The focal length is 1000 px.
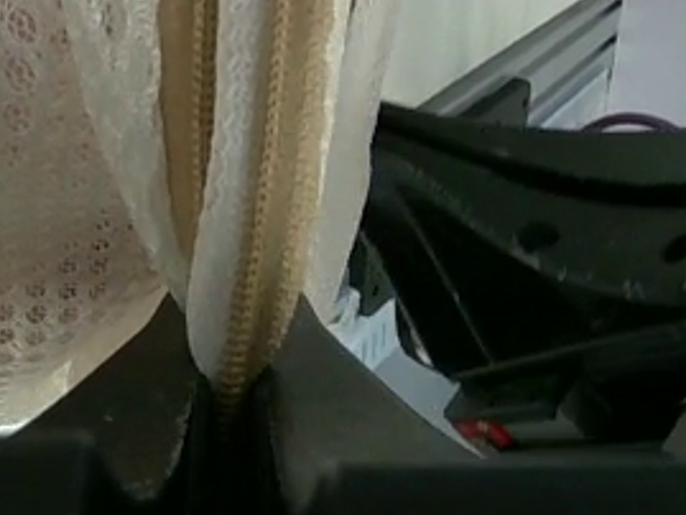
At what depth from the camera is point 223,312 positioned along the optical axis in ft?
0.32

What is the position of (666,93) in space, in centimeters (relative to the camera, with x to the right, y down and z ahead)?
(25.3, -13.1, 80.2)

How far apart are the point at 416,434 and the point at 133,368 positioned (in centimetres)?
2.9

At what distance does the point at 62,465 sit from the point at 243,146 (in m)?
0.06

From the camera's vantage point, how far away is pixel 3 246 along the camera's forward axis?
0.423ft

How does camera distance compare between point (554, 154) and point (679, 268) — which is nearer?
point (679, 268)

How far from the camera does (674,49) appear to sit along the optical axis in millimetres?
783

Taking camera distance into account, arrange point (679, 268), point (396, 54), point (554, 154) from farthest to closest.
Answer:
point (396, 54)
point (554, 154)
point (679, 268)

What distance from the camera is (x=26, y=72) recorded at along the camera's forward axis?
0.368 feet

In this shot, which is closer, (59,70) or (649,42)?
(59,70)

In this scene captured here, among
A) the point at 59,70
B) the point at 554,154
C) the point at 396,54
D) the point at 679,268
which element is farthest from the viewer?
the point at 396,54

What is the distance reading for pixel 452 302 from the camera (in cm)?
25.2

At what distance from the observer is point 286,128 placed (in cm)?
9.3

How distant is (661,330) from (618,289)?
10mm

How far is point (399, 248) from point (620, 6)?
0.60 m

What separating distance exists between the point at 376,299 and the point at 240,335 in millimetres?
417

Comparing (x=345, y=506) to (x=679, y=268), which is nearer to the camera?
(x=345, y=506)

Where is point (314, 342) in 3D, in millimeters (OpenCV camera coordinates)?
(-3, 9, 105)

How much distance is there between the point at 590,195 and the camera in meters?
0.22

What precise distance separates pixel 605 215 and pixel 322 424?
0.14 metres

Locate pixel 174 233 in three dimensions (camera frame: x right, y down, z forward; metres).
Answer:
(-0.018, -0.003, 0.104)

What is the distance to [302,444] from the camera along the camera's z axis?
0.08m

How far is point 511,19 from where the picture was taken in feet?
1.95
